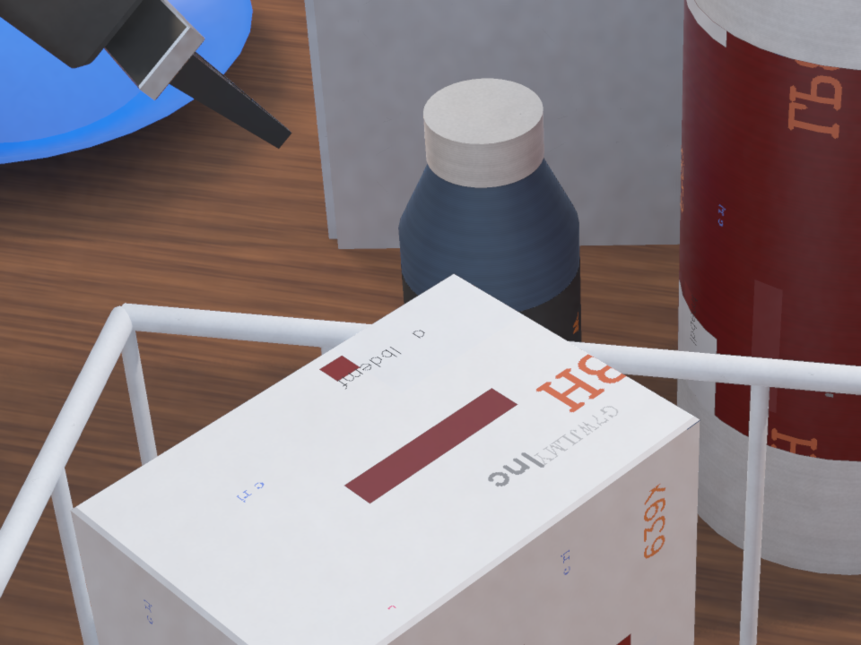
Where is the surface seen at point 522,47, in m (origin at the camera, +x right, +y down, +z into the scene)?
(0.027, -0.081, 0.660)

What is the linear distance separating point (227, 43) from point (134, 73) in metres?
0.243

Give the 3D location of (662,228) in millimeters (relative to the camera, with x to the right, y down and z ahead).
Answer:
(73, -29, 698)

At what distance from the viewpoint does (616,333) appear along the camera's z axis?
668mm

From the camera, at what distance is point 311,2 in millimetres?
660

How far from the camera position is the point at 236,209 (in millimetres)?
730

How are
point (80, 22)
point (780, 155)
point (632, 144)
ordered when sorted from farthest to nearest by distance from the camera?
point (632, 144) → point (80, 22) → point (780, 155)

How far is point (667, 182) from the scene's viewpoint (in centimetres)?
68.7

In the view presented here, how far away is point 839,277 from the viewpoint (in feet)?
1.720

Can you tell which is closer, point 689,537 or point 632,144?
point 689,537

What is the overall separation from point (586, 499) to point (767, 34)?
14.9 cm

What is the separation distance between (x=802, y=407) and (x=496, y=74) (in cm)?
16.5

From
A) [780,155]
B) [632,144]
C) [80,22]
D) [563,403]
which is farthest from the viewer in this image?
[632,144]

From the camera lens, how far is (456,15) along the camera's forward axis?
0.654m

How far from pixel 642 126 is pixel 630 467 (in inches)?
11.53

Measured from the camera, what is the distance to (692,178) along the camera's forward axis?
54.5 centimetres

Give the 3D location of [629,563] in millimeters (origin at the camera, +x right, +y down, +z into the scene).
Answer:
(37, 44, 410)

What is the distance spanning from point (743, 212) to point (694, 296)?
41mm

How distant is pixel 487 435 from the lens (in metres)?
0.404

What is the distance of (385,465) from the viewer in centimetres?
39.9

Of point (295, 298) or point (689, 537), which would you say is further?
point (295, 298)

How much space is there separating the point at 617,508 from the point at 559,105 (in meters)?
0.290
